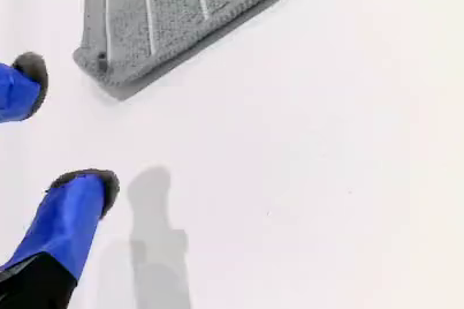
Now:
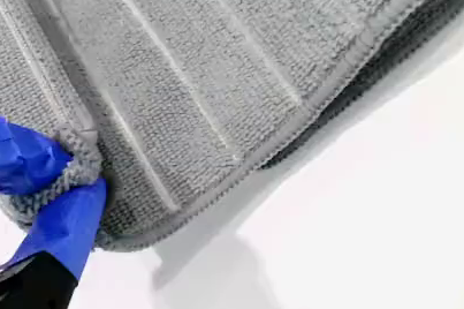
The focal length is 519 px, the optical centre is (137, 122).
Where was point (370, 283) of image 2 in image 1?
[366, 196]
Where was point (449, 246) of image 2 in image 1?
out of view
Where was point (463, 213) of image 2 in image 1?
out of view
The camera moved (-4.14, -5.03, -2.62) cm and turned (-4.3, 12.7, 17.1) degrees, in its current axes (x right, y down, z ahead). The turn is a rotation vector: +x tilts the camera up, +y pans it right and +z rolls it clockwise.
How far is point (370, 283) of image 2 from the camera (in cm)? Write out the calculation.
In image 1: (366, 196)
Lens distortion: small
With the camera's turn undone = (366, 196) rotated by (4.3, -12.7, -17.1) degrees = (245, 104)
Parallax in y = 104 − 283 = -179 px
Pixels from centre = 104 − 122 = -18 px
Depth = (focal length × move down − pixels from centre × move ahead) ÷ parallax = (519 × (-5.03) − (-18) × (-2.62)) ÷ (-179) = (-2610.57 − 47.16) ÷ (-179) = -2657.73 ÷ (-179) = 14.8 cm
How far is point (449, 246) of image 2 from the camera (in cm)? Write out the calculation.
In image 1: out of view, so can't triangulate
Estimated depth ≈ 13.7 cm
